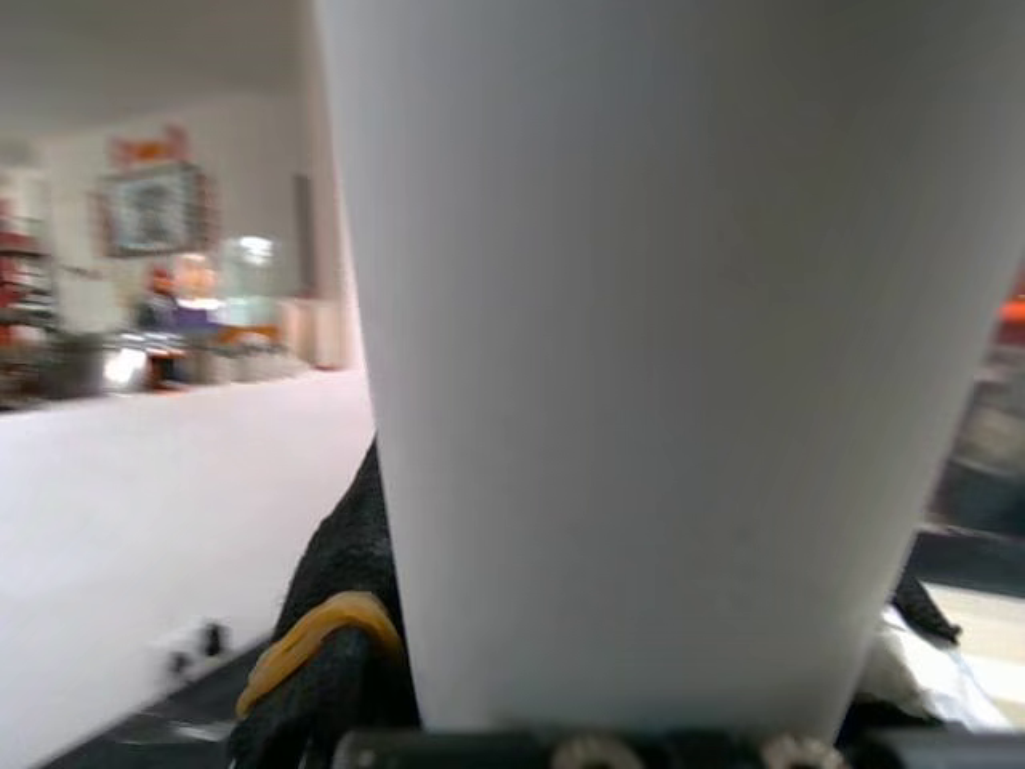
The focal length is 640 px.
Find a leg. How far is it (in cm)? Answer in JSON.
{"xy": [623, 353], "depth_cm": 4.6}
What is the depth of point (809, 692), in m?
0.07
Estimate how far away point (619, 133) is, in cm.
4.1
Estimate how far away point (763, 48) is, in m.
0.04
